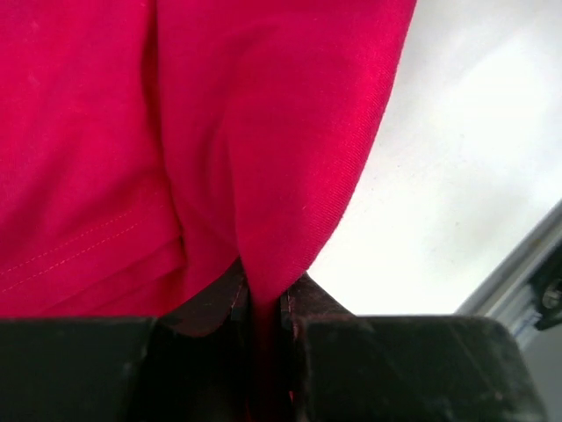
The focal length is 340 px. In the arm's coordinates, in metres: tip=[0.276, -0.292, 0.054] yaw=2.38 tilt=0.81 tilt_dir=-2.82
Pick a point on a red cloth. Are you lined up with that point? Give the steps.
Red cloth: pixel (176, 132)
Where the gripper would land if lowered straight down: (243, 235)
Error right in the picture ~ -0.033 m
Error up in the picture ~ 0.051 m
Picture right, in the arm's axes = (cos(yaw), sin(yaw)) = (cos(2.38), sin(2.38)) = (-0.724, 0.690)
Picture up, in the arm's axes = (-sin(yaw), cos(yaw)) = (-0.690, -0.724)
Move = error right * picture right + error up * picture up = -0.033 * (-0.724, 0.690) + 0.051 * (-0.690, -0.724) = (-0.011, -0.060) m
New position = tip + move = (0.276, -0.292) + (-0.011, -0.060) = (0.265, -0.352) m
Length of the move = sqrt((-0.011)**2 + (-0.060)**2) = 0.061 m
Lined up (within 0.02 m)? 0.061 >= 0.02, so no
